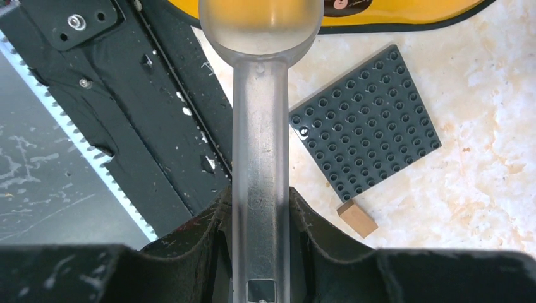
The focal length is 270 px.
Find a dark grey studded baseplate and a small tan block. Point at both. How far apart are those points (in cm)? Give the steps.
Dark grey studded baseplate: at (363, 132), depth ≈ 29.3 cm
Small tan block: at (357, 219), depth ≈ 33.2 cm
Offset across the image ≈ 10.3 cm
Depth offset = 33.2 - 29.3 = 3.9 cm
Straight-line distance = sqrt(offset across the image^2 + depth offset^2) = sqrt(10.3^2 + 3.9^2) = 11.0 cm
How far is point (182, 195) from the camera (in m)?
0.318
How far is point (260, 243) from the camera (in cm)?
11.2
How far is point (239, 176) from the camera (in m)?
0.117
